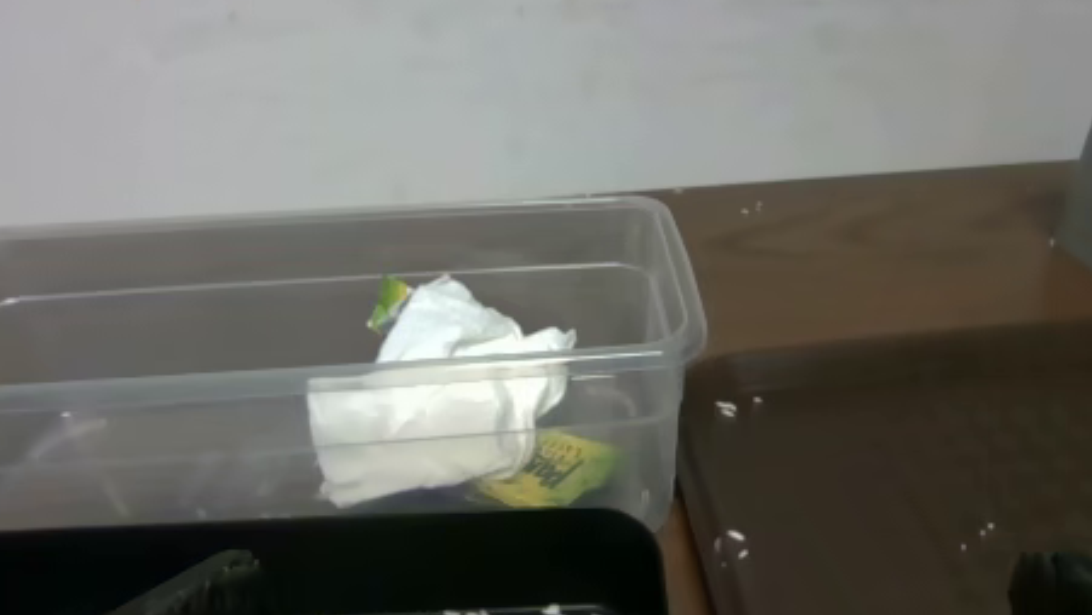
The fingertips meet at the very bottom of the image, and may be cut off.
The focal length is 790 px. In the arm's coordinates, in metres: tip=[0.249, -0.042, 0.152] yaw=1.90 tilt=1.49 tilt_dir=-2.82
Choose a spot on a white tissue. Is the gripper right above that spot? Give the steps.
White tissue: pixel (405, 439)
Where the gripper would land: below the picture
Offset right in the picture ≈ -0.080 m
Offset up in the picture ≈ 0.144 m
Picture right, in the arm's axes = (cos(yaw), sin(yaw)) = (cos(1.90), sin(1.90)) = (-0.323, 0.946)
Picture up, in the arm's axes = (-sin(yaw), cos(yaw)) = (-0.946, -0.323)
Move = offset right × picture right + offset up × picture up = -0.080 × (-0.323, 0.946) + 0.144 × (-0.946, -0.323) = (-0.110, -0.122) m
New position = tip + move = (0.249, -0.042) + (-0.110, -0.122) = (0.139, -0.164) m
Distance to move = √((-0.110)² + (-0.122)²) = 0.164 m
Lined up (within 0.02 m)? 0.164 ≥ 0.02, so no
